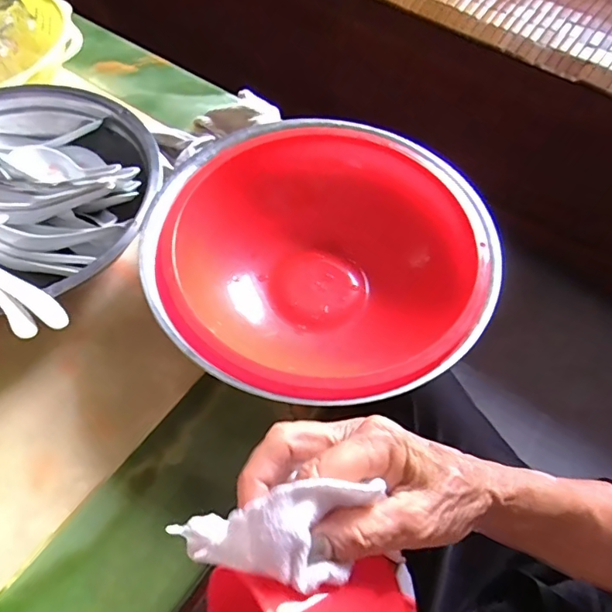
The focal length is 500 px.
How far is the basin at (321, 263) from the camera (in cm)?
42.6
